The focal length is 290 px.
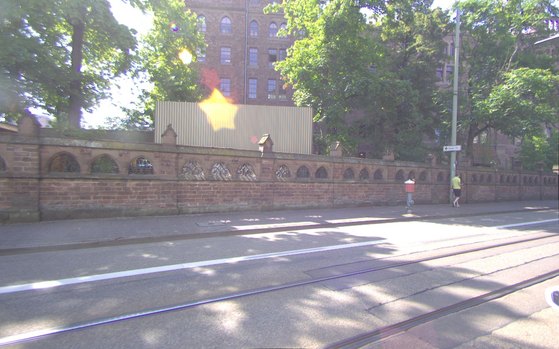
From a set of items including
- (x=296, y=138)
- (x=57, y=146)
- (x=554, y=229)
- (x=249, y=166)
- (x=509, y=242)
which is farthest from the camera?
(x=296, y=138)

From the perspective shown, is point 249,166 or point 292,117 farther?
point 292,117

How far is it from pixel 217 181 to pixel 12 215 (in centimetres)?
544

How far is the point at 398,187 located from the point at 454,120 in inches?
406

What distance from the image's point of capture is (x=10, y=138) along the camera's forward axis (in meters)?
7.36

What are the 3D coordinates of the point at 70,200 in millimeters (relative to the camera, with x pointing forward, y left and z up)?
(8024, 5918, -655)

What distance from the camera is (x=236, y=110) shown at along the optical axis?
1350 centimetres

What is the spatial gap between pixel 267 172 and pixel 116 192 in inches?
198

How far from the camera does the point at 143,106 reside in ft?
77.3

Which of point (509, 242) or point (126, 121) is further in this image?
point (126, 121)

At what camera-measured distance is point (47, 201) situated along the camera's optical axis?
25.6ft

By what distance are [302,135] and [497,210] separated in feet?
35.2

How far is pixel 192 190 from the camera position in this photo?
31.6 feet

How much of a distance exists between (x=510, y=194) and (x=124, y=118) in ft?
87.6

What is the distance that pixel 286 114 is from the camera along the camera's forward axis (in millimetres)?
13713

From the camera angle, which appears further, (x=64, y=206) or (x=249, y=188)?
(x=249, y=188)

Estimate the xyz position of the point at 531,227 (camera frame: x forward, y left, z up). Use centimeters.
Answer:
(903, -788, -156)

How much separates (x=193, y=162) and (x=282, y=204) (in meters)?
4.05

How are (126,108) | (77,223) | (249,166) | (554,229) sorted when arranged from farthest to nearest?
1. (126,108)
2. (249,166)
3. (554,229)
4. (77,223)

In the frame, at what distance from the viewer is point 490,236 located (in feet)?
24.5

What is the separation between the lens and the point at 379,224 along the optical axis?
30.3ft

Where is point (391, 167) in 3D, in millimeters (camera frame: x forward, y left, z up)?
(14504, -5545, 439)

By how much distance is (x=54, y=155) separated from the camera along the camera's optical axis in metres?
9.04
